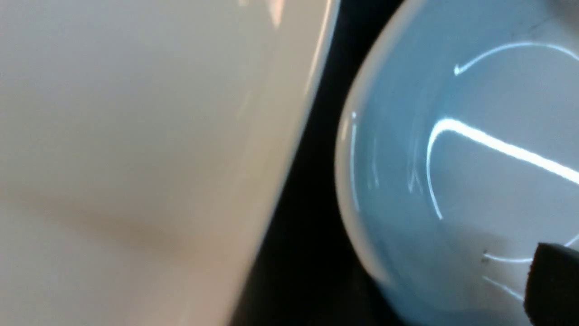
Q: Estimate the distance between the camera and the point at [237, 48].
(A) 111 millimetres (B) 70 millimetres
A: (A) 111 millimetres
Q: camera to the point at [443, 16] distance pls
(A) 47 millimetres (B) 210 millimetres (C) 99 millimetres (D) 22 millimetres
A: (C) 99 millimetres
Q: From where this photo was taken, how far away is the point at [308, 38]?
(A) 114 millimetres (B) 233 millimetres
A: (A) 114 millimetres
Q: How far off is the point at [541, 50] from whoever took this picture?
(A) 215 millimetres (B) 382 millimetres (C) 121 millimetres
A: (C) 121 millimetres
